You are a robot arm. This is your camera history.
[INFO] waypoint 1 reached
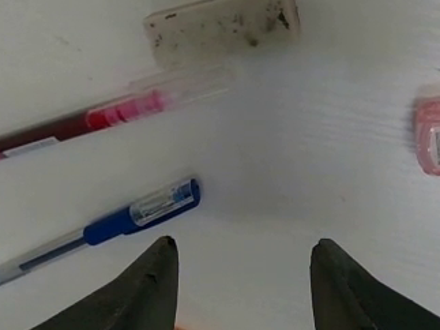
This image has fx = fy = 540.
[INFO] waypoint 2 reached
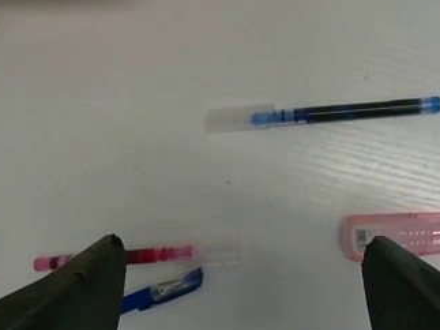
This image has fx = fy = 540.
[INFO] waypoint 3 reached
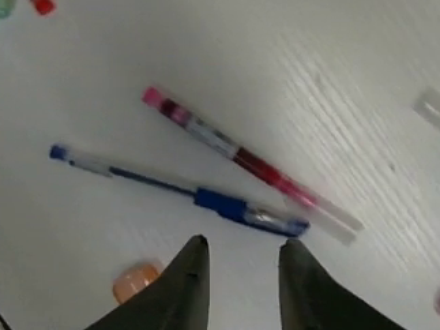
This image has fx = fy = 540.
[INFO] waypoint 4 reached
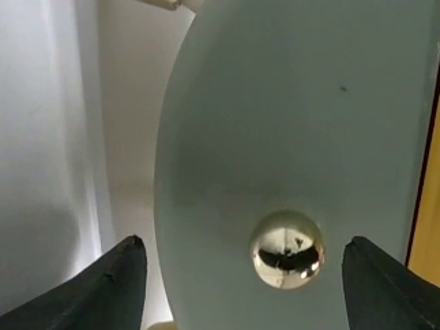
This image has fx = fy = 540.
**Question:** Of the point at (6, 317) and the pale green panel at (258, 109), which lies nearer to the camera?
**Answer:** the point at (6, 317)

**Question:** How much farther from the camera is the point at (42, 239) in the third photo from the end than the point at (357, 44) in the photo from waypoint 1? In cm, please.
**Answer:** 18.3 centimetres

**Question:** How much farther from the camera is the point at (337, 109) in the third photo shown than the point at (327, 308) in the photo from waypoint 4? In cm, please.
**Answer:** 11.7 centimetres

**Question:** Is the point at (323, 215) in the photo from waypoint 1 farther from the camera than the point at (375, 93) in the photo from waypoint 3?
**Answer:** no

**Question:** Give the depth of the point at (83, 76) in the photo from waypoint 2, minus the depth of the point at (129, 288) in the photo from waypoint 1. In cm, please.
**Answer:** 26.5 centimetres

